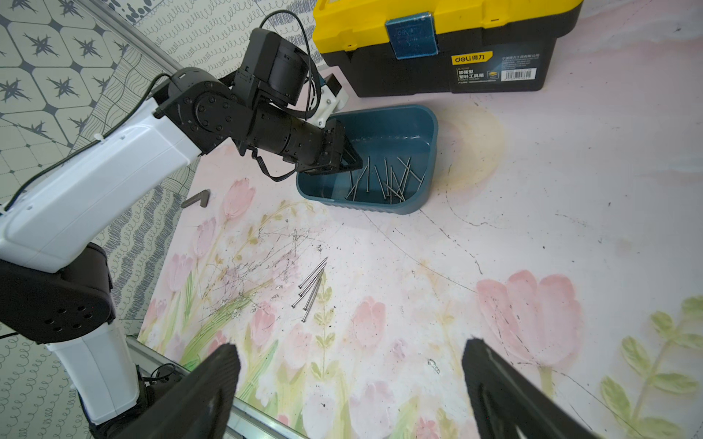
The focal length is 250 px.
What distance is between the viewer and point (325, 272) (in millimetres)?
445

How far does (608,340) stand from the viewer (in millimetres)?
258

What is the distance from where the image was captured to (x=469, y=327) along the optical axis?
1.041 ft

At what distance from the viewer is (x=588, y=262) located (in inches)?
11.17

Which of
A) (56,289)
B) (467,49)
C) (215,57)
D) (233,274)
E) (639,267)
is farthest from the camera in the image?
(215,57)

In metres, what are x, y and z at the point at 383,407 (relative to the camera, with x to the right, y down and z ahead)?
(0.048, 0.245, 0.335)

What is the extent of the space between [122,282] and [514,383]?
0.89m

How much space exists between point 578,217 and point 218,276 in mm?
661

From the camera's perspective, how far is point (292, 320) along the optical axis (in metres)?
0.45

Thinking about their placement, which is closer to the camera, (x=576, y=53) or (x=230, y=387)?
(x=230, y=387)

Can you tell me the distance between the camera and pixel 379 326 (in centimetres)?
37.1

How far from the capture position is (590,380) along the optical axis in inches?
10.03

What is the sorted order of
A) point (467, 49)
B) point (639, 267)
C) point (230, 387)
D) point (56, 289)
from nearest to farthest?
1. point (230, 387)
2. point (56, 289)
3. point (639, 267)
4. point (467, 49)

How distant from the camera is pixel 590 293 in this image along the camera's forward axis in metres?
0.28

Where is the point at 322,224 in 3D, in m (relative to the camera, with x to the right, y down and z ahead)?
(-0.050, 0.019, 0.481)

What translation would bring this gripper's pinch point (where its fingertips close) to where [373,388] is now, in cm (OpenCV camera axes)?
(3.5, 17.9, 25.3)

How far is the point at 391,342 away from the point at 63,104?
862 mm

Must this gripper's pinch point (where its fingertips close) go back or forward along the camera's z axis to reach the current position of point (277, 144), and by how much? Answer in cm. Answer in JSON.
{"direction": "forward", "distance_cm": 22.8}

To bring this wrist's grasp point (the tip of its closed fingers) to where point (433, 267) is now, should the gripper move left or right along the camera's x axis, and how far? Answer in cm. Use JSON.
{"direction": "right", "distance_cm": 12.5}

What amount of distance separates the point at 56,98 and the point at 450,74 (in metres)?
0.85

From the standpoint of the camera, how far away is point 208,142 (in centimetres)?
26.9

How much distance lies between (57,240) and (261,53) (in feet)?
0.88

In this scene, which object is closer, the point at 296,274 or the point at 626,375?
the point at 626,375

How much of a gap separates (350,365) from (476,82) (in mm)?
453

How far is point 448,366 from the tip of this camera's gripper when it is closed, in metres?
0.29

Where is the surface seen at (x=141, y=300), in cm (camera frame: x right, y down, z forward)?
(-58.8, 22.9, 70.0)

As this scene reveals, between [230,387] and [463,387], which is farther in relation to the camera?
[463,387]
